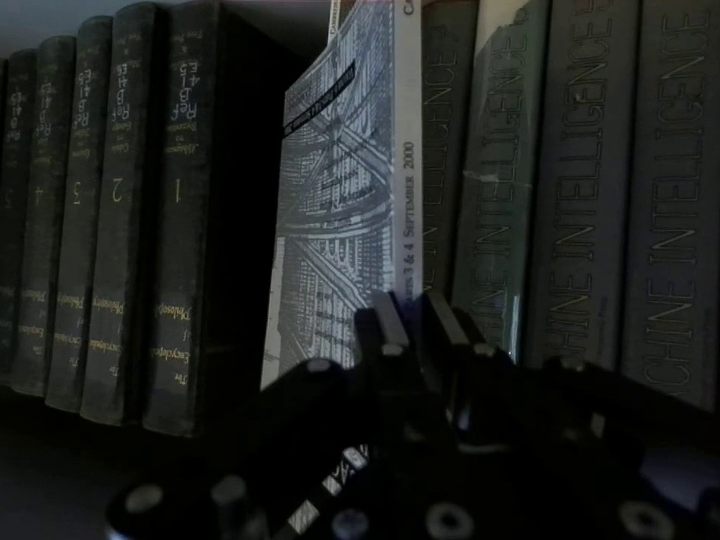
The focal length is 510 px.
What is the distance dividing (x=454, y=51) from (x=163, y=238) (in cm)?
21.8

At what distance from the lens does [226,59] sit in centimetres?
33.3

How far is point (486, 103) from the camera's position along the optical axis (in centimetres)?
30.2

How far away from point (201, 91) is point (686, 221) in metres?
0.282

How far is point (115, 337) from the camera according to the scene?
1.080 ft

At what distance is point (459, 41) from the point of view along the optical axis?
316mm

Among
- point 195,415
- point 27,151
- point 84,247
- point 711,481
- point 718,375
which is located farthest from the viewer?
point 27,151

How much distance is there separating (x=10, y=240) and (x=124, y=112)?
0.571 feet

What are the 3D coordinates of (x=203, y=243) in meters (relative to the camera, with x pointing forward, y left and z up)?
(0.319, 0.100, 0.017)

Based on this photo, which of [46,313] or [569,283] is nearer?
[569,283]

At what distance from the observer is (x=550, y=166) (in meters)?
0.286

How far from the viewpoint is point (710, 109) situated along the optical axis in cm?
26.4

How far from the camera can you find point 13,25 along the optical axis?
0.374 metres

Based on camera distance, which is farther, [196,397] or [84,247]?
[84,247]

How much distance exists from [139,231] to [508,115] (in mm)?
239

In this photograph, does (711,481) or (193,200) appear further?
(193,200)

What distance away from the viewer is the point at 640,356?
0.267m

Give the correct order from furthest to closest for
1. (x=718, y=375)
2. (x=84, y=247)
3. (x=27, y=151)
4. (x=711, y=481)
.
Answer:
1. (x=27, y=151)
2. (x=84, y=247)
3. (x=718, y=375)
4. (x=711, y=481)

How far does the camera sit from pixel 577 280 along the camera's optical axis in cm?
27.6

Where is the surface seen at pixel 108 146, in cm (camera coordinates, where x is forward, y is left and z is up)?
(34.5, 17.6, 8.7)

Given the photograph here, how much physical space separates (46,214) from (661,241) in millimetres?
410

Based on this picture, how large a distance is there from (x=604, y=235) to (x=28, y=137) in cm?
43.3

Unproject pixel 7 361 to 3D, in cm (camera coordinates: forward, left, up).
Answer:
(39.7, 29.0, -7.6)
